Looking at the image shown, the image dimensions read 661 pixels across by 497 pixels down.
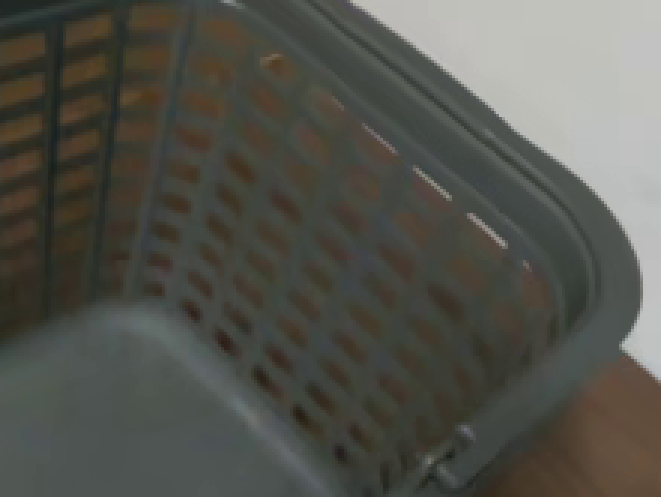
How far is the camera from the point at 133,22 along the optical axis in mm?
471

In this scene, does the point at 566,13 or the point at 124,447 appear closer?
the point at 124,447

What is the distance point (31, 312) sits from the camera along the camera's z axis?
56.3cm

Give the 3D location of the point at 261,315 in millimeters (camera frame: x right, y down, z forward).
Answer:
(-38, 38, 561)

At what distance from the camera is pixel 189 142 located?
1.762 feet

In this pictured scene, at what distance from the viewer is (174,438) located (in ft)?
1.860

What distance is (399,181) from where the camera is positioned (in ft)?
1.439

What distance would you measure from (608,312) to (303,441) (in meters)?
0.266

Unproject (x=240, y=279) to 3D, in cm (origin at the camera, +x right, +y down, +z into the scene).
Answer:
(-5.1, 1.8, 57.9)

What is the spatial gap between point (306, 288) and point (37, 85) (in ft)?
0.550

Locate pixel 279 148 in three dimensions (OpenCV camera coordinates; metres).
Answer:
(-0.024, -0.050, 0.492)

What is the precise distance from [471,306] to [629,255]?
8.2 centimetres

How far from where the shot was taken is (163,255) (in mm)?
598

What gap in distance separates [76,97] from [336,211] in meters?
0.133

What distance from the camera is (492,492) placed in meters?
0.638

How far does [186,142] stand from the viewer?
1.761 ft

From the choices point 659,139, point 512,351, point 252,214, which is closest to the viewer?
point 512,351

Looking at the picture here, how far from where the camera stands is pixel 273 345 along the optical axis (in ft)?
1.915

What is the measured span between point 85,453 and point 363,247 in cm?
20.1

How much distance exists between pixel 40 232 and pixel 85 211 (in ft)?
0.095

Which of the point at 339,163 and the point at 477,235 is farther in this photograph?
the point at 339,163

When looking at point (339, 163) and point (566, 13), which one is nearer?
point (339, 163)

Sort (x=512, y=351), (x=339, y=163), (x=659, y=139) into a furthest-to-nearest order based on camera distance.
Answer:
(x=659, y=139), (x=339, y=163), (x=512, y=351)
